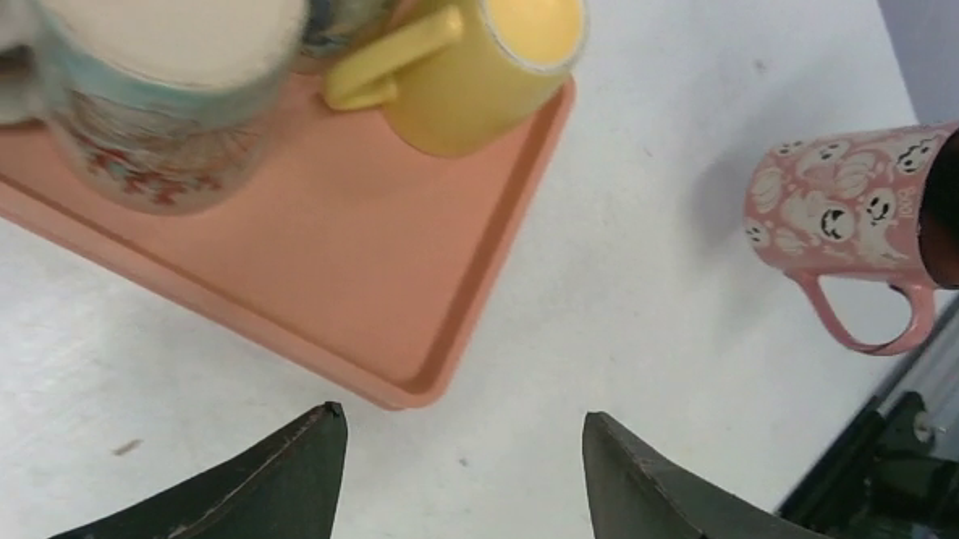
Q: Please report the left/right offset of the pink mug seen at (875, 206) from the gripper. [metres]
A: Looks like 0.207 m to the right.
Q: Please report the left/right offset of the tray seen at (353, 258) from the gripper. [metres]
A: Looks like 0.067 m to the left.
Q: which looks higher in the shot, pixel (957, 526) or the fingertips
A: The fingertips are higher in the shot.
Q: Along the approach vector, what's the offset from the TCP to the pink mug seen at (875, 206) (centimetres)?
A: Around 18.7 cm forward.
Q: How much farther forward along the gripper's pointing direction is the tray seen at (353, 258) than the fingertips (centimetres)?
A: Still 17.5 cm.
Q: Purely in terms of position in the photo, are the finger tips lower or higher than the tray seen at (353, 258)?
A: The finger tips are lower in the photo.
